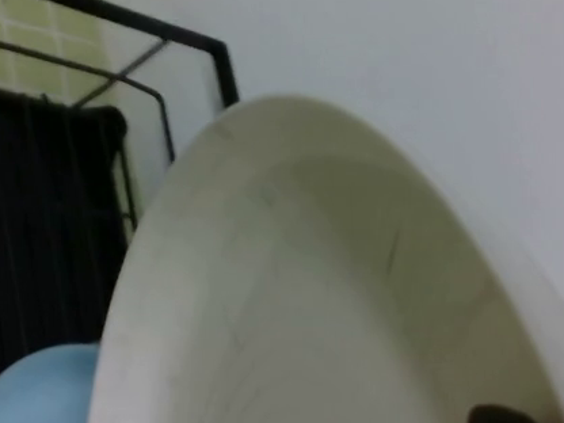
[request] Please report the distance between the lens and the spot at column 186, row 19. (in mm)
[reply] 488 mm
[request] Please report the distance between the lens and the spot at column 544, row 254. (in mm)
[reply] 337 mm
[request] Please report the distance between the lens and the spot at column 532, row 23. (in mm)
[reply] 342 mm
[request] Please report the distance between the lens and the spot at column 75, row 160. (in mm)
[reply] 486 mm
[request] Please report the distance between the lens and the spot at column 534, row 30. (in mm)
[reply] 341 mm
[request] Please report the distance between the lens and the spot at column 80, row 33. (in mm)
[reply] 545 mm
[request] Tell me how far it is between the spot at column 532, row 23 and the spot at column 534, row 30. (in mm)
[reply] 3 mm
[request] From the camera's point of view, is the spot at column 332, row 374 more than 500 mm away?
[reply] No
